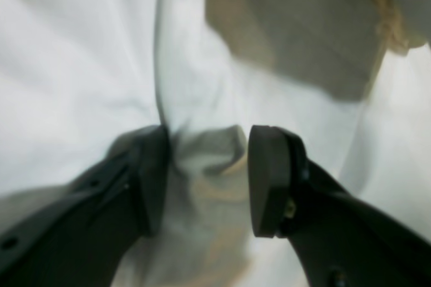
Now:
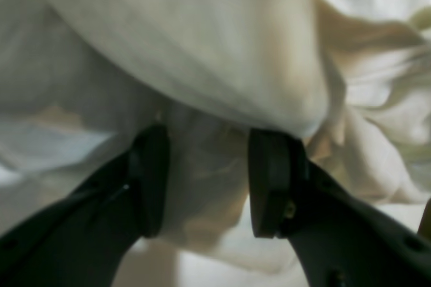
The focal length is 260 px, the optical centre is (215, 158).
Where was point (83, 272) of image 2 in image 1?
on the gripper
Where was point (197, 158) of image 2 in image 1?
[162, 243]
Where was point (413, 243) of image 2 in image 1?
on the gripper
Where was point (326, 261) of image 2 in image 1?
on the gripper
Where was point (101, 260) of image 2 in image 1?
on the gripper
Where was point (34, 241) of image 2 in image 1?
on the gripper
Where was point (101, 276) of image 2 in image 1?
on the gripper
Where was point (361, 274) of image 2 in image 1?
on the gripper
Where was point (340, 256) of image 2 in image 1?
on the gripper
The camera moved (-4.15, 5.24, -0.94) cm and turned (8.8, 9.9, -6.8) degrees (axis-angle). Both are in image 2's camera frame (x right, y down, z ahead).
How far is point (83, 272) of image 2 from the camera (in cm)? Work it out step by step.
In image 1: it moves with the camera, so can't triangulate
Depth ~ 6.9 cm
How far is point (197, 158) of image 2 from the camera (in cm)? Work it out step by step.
In image 1: (162, 243)
Lens distortion: small
With the camera's turn undone = (162, 243) rotated by (-8.8, -9.9, 6.8) degrees = (94, 286)
Disparity in y = 286 - 158 = 128 px
Pixels from centre = 286 - 158 = 128 px
Depth = (focal length * move down - pixels from centre * move ahead) / disparity = (260 * 5.24 - 128 * (-0.94)) / 128 = (1362.4 - (-120.32)) / 128 = 1482.72 / 128 = 11.6 cm
